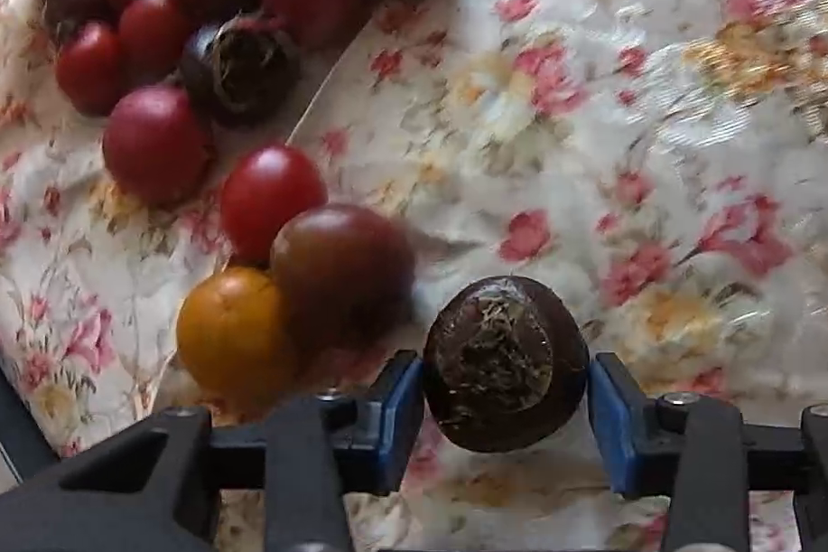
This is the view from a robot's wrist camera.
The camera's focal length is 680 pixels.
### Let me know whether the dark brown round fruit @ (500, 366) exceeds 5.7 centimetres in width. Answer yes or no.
no

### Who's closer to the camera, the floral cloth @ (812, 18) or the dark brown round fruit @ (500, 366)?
dark brown round fruit

